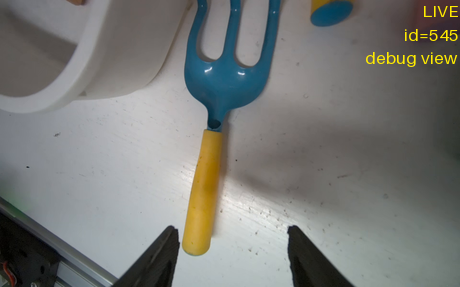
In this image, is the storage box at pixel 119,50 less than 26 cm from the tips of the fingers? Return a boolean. true
